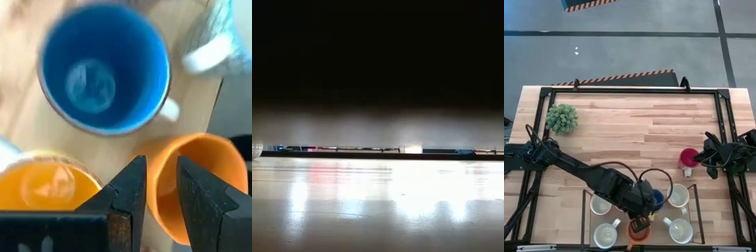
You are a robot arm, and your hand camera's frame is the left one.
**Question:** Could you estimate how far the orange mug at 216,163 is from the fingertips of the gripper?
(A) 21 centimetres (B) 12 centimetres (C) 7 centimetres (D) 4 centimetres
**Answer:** B

